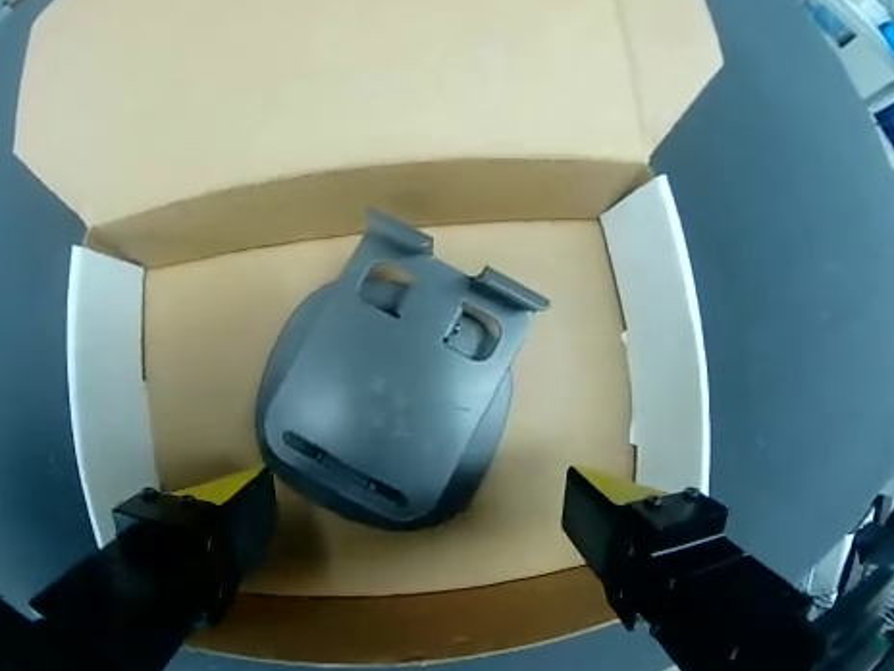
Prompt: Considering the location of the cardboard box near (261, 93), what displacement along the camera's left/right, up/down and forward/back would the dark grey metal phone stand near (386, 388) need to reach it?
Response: 36 mm to the left, 88 mm up, 31 mm back

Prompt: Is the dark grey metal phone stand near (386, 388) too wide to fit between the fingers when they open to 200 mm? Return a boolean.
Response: false

